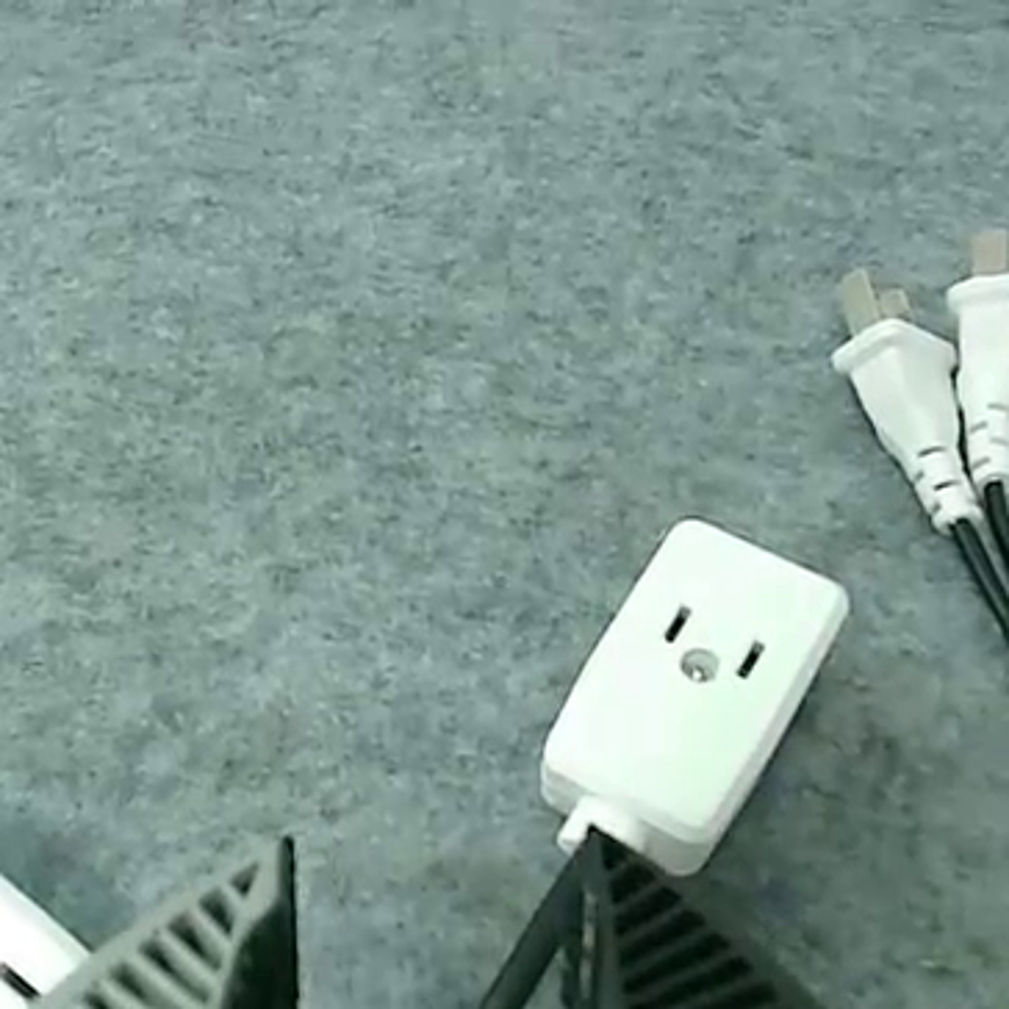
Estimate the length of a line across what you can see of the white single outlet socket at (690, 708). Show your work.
Actual span: about 2.5 cm
Endpoints: (592, 654), (771, 753)
Apparent span = sqrt((771 - 592)^2 + (753 - 654)^2) = 205 px
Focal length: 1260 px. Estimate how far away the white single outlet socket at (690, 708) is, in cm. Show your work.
Depth = focal length * actual span / apparent span = 1260 * 2.5 / 205 = 15.4 cm
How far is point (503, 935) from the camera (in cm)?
15.9
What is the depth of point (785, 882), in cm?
16.3
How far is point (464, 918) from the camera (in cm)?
16.0
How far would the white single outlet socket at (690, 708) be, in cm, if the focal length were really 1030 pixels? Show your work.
Depth = focal length * actual span / apparent span = 1030 * 2.5 / 205 = 12.6 cm
